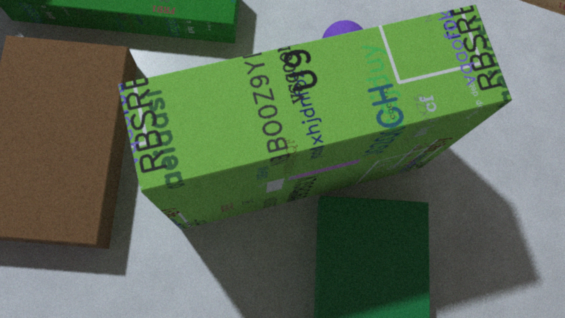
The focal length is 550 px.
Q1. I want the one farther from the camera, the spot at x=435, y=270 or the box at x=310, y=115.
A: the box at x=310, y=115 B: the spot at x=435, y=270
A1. B

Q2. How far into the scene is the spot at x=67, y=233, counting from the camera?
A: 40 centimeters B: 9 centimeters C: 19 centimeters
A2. A

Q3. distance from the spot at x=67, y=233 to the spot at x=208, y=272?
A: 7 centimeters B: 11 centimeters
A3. B

